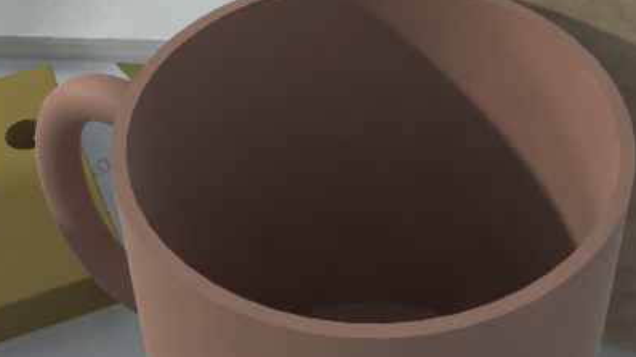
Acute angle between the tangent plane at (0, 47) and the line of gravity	0°
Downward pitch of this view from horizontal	46°
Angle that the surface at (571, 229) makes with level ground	90°
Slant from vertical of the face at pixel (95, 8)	90°
